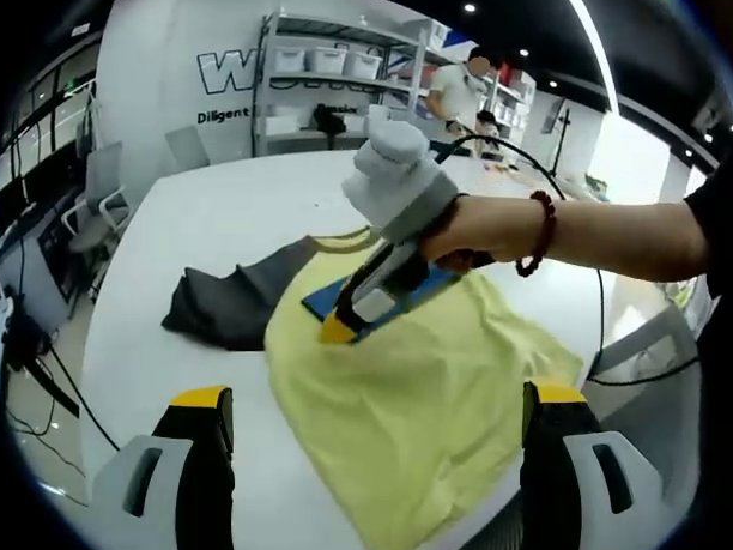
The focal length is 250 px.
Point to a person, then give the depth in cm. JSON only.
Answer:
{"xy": [460, 95], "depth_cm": 131.0}

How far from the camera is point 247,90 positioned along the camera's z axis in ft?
5.854

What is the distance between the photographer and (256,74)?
5.606 feet

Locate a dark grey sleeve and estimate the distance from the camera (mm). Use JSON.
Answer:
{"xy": [219, 303], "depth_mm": 261}

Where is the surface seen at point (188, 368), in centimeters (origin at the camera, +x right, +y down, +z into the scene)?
(-19.0, 9.9, 20.8)

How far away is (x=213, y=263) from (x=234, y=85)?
245.4 cm

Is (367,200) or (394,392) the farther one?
(394,392)

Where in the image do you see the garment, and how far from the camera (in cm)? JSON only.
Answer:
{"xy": [406, 382], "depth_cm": 23.4}

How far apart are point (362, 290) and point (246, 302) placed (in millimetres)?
168

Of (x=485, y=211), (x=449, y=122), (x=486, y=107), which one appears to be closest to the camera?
(x=485, y=211)

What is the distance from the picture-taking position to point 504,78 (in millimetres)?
3099

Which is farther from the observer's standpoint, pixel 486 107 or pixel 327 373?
pixel 486 107

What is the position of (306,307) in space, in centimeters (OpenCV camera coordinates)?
(-7.3, 3.9, 30.0)

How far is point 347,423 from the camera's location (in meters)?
0.196

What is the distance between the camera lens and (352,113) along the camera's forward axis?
8.395 feet

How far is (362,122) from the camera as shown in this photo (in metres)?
2.215

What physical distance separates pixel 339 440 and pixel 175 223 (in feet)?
1.766

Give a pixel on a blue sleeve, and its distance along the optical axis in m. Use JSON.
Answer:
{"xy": [400, 294], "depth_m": 0.195}

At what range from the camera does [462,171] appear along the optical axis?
3.553 feet

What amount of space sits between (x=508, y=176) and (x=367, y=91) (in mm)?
2181

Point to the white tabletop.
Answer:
(153, 334)

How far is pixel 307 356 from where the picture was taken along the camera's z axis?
24.7 cm
